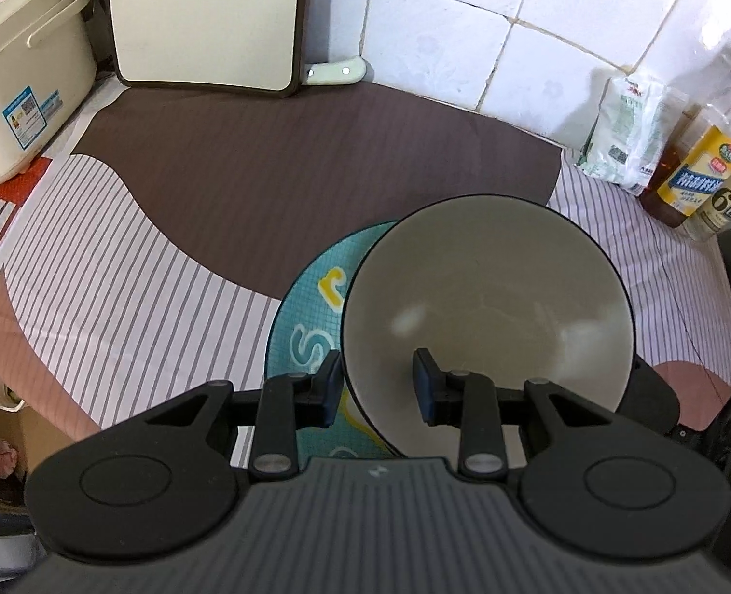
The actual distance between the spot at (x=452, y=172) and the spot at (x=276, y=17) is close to 9 inches.
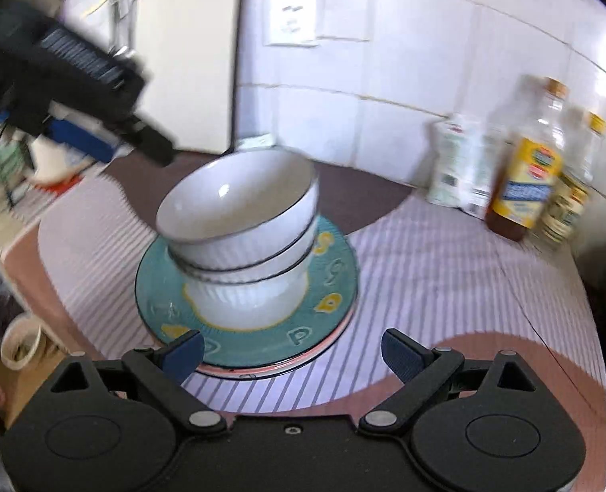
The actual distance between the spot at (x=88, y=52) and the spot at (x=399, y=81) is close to 16 inches.
